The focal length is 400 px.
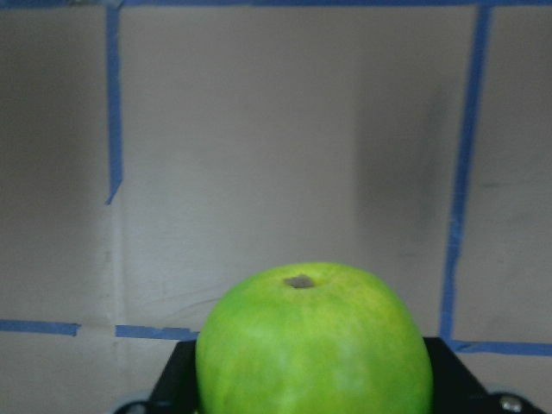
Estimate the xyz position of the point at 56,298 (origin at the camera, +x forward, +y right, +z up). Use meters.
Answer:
(0.309, -0.171, -0.071)

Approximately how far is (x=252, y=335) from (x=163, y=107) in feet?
0.626

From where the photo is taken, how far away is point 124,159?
0.939ft

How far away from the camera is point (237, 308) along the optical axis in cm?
15.7

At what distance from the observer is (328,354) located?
13.1 cm

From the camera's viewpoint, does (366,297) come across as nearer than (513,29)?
Yes

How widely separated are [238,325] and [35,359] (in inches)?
10.28

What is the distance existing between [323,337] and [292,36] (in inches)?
7.95

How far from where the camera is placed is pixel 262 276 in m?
0.175

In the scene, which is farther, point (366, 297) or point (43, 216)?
point (43, 216)

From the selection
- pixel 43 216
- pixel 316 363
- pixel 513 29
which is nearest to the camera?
pixel 316 363

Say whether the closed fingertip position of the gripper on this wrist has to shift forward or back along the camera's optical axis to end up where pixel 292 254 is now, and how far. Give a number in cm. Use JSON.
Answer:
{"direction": "forward", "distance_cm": 12.9}

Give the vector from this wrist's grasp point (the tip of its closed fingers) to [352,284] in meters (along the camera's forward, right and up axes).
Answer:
(0.002, 0.018, 0.026)

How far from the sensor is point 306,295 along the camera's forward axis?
0.500 ft

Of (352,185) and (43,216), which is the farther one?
(43,216)

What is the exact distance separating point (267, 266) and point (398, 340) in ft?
0.525

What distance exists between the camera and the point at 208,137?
0.915ft

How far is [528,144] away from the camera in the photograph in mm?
264

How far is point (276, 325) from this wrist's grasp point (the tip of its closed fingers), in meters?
0.027

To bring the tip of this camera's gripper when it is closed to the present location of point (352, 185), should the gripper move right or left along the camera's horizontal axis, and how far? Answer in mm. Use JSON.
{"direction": "right", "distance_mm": 40}

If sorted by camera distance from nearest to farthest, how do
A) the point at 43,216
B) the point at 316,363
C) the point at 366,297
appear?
the point at 316,363 → the point at 366,297 → the point at 43,216

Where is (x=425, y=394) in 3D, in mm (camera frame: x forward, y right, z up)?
(132, 49, -62)

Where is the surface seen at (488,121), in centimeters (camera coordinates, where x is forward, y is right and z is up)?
(26.4, 13.9, 5.7)

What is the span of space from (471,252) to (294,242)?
0.405 feet

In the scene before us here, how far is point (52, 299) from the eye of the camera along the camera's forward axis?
1.016ft

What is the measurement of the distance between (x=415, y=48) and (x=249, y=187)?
0.467 ft

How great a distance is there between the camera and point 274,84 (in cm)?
27.0
